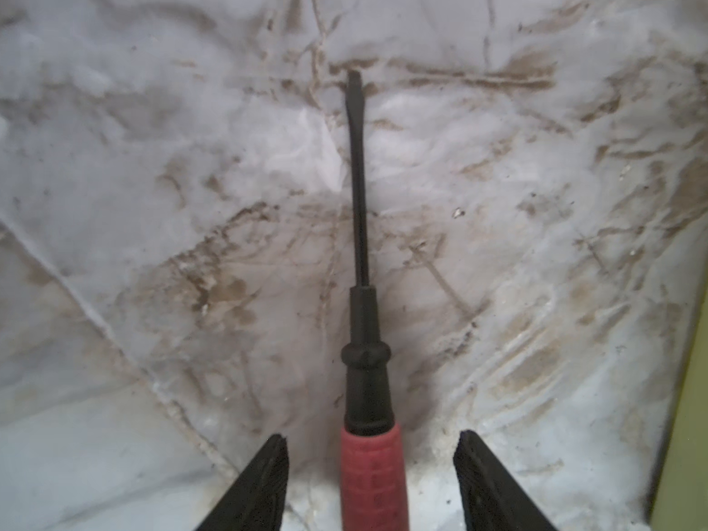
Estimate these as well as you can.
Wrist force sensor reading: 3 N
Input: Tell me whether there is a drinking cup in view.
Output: No, there isn't.
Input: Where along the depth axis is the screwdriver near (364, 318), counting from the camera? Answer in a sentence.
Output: The screwdriver near (364, 318) sits 95mm from the camera.
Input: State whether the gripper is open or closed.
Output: The gripper is open, with its two fingers apart.
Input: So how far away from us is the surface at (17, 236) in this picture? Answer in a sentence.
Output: From where the picture was taken, the surface at (17, 236) is about 101mm away.
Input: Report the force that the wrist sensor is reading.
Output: 3 N
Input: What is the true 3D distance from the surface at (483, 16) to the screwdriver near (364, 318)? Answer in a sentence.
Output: The direct distance between the surface at (483, 16) and the screwdriver near (364, 318) works out to 98mm.
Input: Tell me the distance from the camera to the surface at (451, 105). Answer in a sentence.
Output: The surface at (451, 105) is at a depth of 99mm.
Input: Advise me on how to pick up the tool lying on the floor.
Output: Grip it by the handle.
